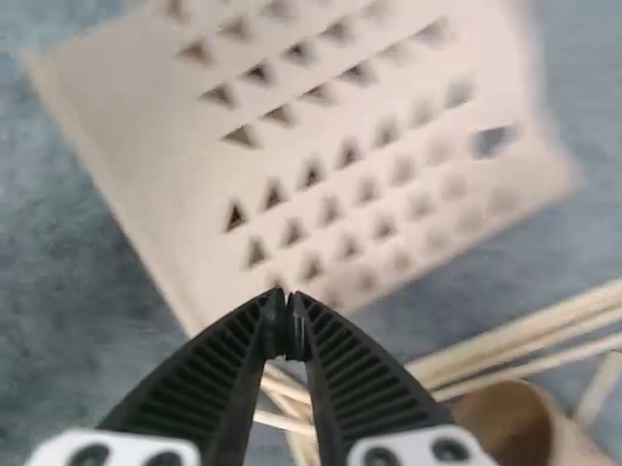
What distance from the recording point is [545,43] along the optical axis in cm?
26.7

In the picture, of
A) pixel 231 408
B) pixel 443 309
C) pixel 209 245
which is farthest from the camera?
pixel 443 309

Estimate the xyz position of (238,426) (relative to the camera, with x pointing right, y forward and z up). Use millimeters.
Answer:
(-14, 93, -42)

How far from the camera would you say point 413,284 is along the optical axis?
259mm

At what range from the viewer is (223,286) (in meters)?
0.194

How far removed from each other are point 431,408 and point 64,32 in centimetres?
23.6

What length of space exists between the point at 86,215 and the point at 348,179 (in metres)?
0.132

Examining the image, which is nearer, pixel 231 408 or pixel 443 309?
pixel 231 408

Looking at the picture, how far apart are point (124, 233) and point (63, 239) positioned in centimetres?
2.9

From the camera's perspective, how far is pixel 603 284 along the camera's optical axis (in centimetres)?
28.5

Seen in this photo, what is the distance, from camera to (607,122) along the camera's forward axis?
278 millimetres

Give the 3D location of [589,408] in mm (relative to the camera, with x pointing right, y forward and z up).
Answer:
(185, 289, -117)

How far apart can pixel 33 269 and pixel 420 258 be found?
7.60 inches

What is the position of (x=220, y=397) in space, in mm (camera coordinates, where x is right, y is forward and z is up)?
(-18, 91, -35)

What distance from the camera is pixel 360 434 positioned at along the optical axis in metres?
0.081

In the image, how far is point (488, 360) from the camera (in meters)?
0.270

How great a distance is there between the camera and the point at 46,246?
221mm

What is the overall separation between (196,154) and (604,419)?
310 millimetres

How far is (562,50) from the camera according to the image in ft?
0.882

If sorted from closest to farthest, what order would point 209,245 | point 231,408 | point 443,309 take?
point 231,408
point 209,245
point 443,309

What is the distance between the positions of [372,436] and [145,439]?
4.0cm

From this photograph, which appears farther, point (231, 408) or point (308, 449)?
point (308, 449)

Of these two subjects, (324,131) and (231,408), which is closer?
(231,408)
